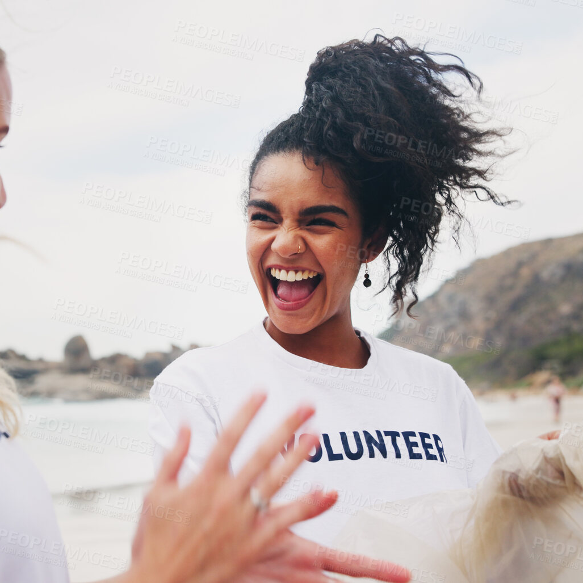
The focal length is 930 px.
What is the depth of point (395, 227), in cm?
128.0
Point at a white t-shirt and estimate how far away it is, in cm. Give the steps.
Location: (349, 423)
Opposite edges: (150, 389), (498, 449)
Apparent span = sqrt((498 - 150)^2 + (449 - 389)^2) = 353 px
Real span: about 42.0 cm
Distance from the camera = focal length * real span / apparent span = 930 * 42.0 / 353 = 110.7 cm
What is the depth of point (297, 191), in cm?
116.6
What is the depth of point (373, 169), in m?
1.214
